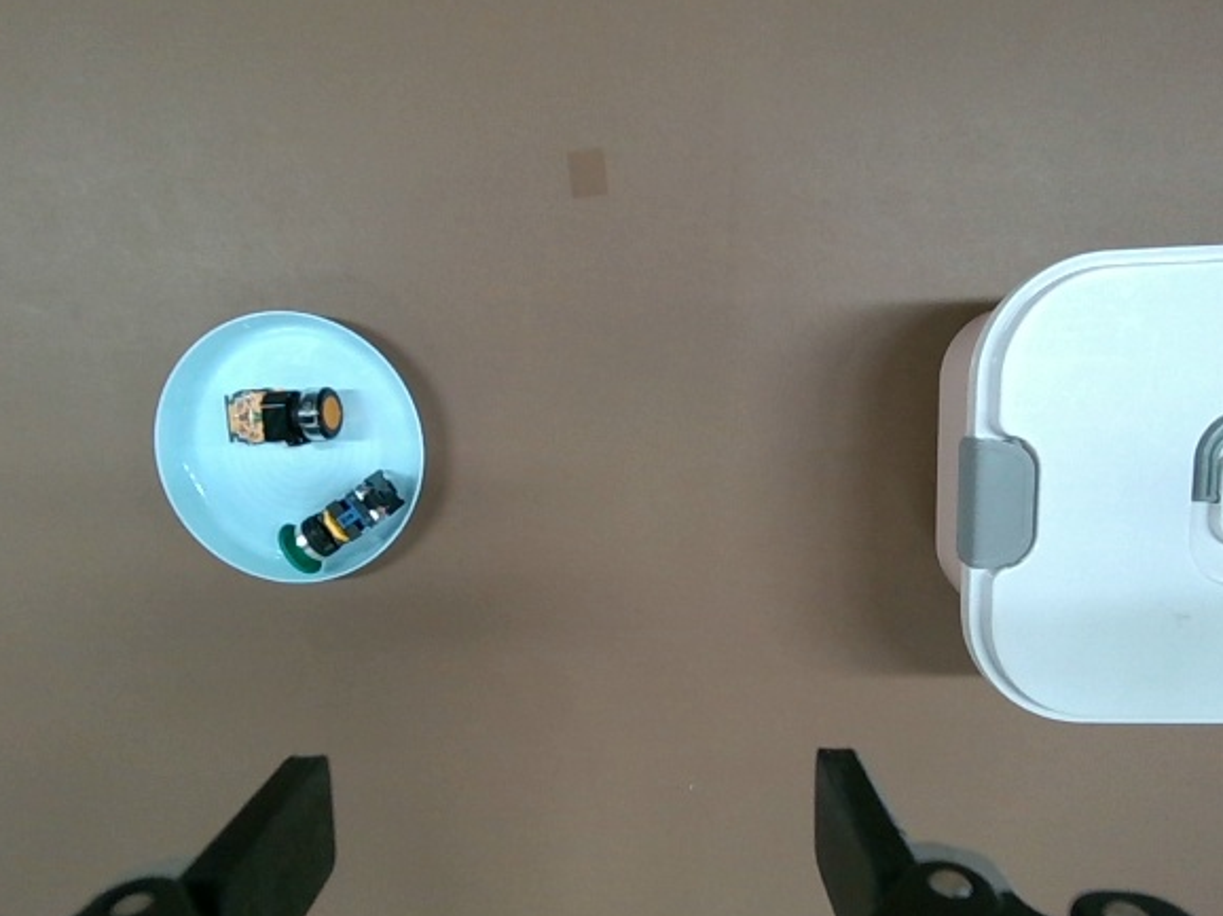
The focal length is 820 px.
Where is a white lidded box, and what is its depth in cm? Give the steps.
Location: (1156, 491)
Edges: (1118, 250), (1118, 722)
Apparent span = 722 - 250 = 472 px
True span ≈ 23.3 cm
Depth = focal length * true span / apparent span = 820 * 23.3 / 472 = 40.5 cm
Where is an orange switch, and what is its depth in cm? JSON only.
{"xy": [284, 413], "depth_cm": 53.1}
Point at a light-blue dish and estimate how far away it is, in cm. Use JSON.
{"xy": [210, 474], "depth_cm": 57.2}
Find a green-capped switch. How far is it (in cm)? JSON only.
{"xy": [341, 527], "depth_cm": 53.7}
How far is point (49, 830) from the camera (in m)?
0.624
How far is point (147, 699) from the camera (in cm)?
60.4
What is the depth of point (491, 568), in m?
0.576
